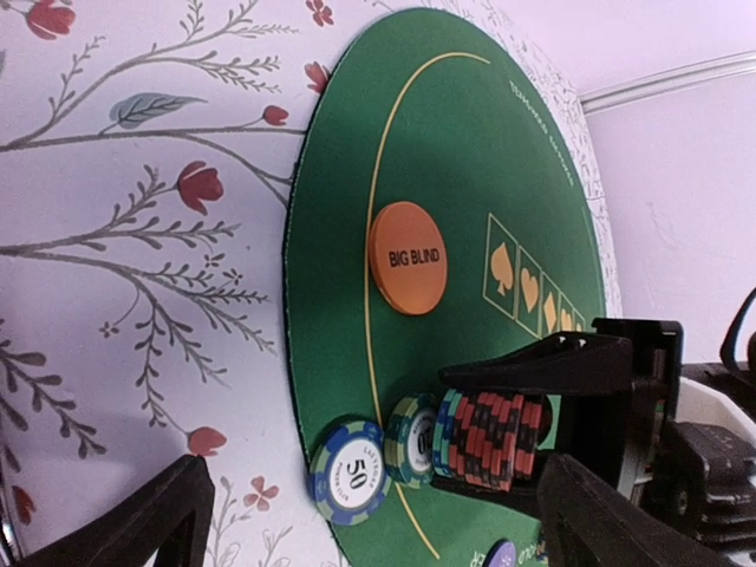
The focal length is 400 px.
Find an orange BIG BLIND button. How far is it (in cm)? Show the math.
Location: (405, 242)
Endpoints: (408, 202), (408, 314)
Size in the image = 314 - 202 = 112 px
True size ≈ 4.8 cm
Depth = focal length * true size / size in the image = 400 * 4.8 / 112 = 17.1 cm
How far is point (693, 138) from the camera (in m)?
0.52
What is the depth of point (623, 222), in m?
0.63
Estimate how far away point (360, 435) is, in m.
0.14
